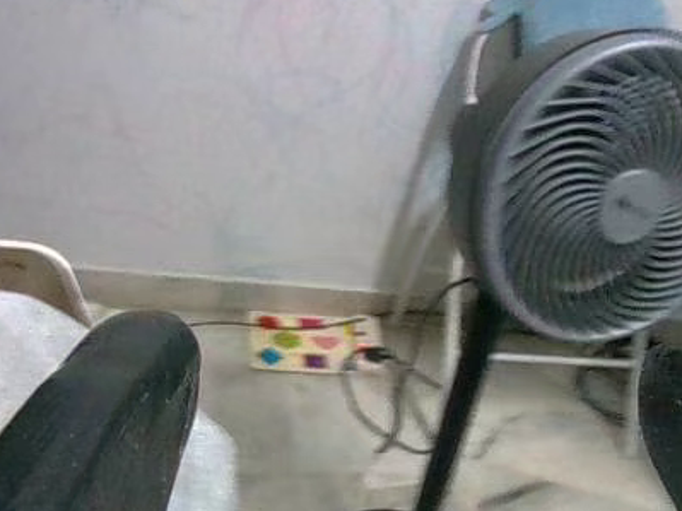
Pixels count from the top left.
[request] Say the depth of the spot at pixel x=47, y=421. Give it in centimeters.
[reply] ~6.8 cm
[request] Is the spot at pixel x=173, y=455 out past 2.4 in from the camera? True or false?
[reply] True
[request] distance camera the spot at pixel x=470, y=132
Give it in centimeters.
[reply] ~55.0 cm
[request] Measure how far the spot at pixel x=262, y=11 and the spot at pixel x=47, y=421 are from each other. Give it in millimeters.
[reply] ~1191 mm
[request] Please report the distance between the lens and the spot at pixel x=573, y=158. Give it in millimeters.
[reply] ~521 mm
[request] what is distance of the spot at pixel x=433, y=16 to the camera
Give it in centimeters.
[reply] ~122.2 cm
